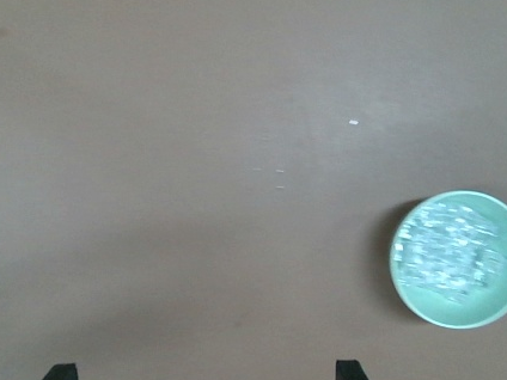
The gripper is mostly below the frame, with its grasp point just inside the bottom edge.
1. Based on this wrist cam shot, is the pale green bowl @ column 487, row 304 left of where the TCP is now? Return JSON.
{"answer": false}
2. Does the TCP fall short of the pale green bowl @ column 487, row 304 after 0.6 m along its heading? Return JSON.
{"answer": false}
